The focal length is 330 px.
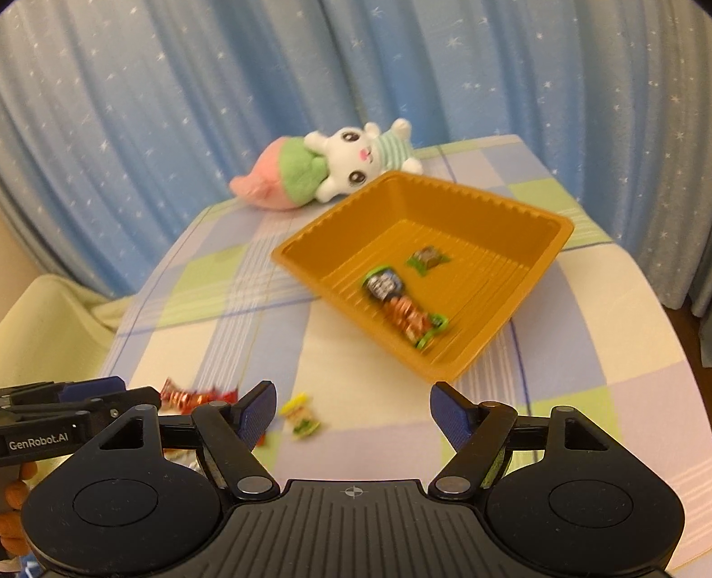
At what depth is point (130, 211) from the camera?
2.896 feet

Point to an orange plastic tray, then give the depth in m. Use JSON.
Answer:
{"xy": [548, 261], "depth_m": 0.251}

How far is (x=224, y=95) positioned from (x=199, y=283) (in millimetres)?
476

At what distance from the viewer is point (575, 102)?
23.94 inches

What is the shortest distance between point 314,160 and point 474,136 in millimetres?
376

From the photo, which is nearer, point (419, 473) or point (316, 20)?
point (419, 473)

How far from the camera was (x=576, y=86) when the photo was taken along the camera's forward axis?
57.8 cm

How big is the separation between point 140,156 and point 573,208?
1.031 metres

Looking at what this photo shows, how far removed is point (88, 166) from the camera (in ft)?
2.708

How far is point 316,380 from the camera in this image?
32.5 centimetres

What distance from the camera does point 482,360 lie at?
282mm

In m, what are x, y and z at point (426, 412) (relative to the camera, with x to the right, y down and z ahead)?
(0.059, 0.103, 0.265)

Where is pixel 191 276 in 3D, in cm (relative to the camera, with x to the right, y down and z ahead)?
(-30.1, -2.6, 57.2)

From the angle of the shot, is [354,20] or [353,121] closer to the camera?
[354,20]

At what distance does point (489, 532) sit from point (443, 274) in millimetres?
342

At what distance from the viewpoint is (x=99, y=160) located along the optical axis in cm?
74.8

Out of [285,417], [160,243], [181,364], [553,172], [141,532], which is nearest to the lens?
[141,532]

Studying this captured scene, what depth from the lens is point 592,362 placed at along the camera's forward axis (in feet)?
0.779
